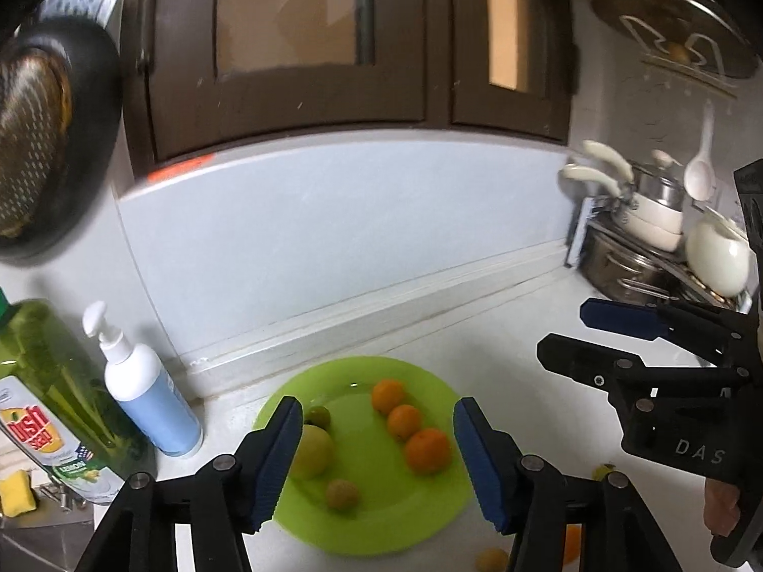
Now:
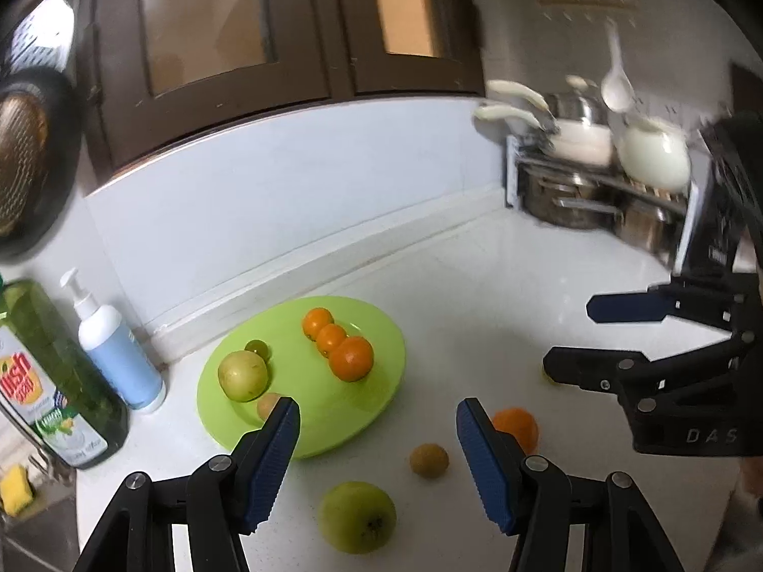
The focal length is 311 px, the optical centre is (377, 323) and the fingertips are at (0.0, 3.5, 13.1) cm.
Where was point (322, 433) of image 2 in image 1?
[395, 530]
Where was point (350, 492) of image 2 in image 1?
out of view
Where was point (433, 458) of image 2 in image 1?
[498, 560]
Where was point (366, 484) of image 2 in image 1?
out of view
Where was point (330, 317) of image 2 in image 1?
[403, 394]
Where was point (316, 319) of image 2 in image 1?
[388, 394]
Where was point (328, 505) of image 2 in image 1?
out of view
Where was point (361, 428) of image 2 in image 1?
[434, 532]
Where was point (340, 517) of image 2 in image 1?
out of view
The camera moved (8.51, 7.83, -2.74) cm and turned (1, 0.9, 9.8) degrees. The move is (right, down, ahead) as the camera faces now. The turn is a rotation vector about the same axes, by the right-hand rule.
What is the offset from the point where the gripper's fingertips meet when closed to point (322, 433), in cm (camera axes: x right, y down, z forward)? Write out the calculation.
Same point in image 1: (395, 530)
Lens distortion: too large to triangulate
Depth by eye ≈ 24.1 cm
Right of the camera ≈ -4.5 cm
Down from the camera ≈ 9.0 cm
Offset = (right, down, depth) − fingertips = (-4.5, 9.0, 24.1) − (0.0, 3.5, 13.1) = (-4.5, 5.5, 11.0) cm
Between the fingers? no
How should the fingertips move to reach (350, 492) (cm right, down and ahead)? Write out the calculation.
Same point in image 1: out of view, so can't triangulate
Depth by eye ≈ 16.8 cm
Right of the camera ≈ -1.6 cm
Down from the camera ≈ 10.2 cm
Offset = (right, down, depth) − fingertips = (-1.6, 10.2, 16.8) − (0.0, 3.5, 13.1) = (-1.6, 6.7, 3.7) cm
Between the fingers? no
